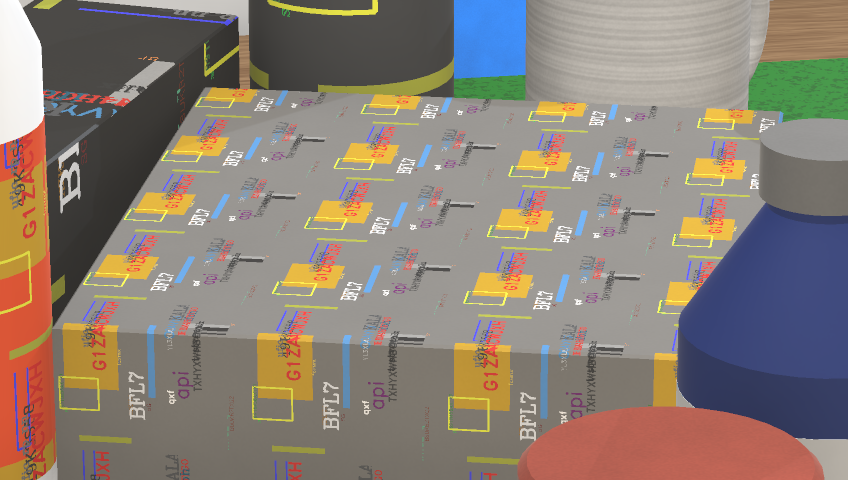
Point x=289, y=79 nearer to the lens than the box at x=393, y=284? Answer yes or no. no
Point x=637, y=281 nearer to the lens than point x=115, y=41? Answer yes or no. yes
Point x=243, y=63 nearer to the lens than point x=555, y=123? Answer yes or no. no
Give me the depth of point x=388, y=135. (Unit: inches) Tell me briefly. 44.1 in or so.
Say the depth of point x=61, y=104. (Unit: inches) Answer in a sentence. It's 43.5 in away.
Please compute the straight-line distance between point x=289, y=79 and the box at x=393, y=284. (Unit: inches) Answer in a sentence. They're about 7.4 in apart.
